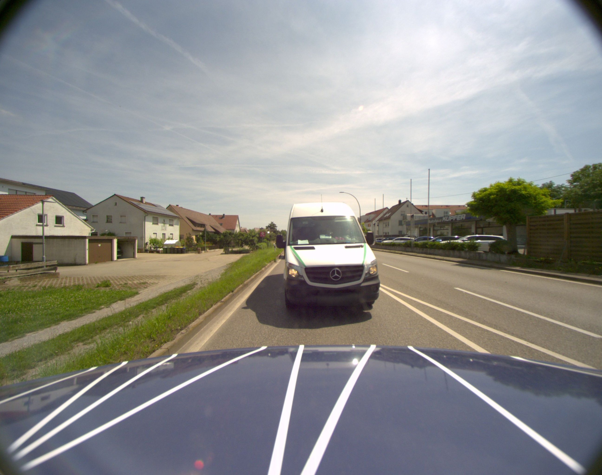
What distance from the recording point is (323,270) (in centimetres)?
382

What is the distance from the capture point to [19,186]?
2751 centimetres

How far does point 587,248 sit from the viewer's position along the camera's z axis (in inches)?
287

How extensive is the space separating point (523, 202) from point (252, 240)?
28.9 meters

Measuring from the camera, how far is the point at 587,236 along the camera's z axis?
7274mm

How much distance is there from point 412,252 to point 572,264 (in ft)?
38.3

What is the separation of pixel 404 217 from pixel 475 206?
164ft

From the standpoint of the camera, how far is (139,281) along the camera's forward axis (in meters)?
10.9

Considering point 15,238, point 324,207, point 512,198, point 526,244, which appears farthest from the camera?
point 15,238

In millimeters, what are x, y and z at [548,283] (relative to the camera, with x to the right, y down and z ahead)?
(8091, 1427, 6932)

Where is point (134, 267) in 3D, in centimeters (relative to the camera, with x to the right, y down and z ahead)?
(-1386, 225, 1750)

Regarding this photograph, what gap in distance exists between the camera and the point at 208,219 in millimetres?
66423

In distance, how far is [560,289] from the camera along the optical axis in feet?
19.9

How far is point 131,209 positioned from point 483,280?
43.1 m

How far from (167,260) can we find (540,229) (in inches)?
1142

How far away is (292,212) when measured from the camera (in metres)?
5.72

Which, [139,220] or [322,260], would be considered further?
[139,220]

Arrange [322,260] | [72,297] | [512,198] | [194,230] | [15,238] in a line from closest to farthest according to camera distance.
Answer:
[322,260] < [72,297] < [512,198] < [15,238] < [194,230]

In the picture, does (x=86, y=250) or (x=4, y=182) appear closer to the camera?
(x=86, y=250)

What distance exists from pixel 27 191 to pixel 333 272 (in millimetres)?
45220

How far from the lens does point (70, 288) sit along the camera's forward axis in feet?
30.9

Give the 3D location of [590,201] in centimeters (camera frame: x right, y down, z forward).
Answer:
(4241, -562, 3106)
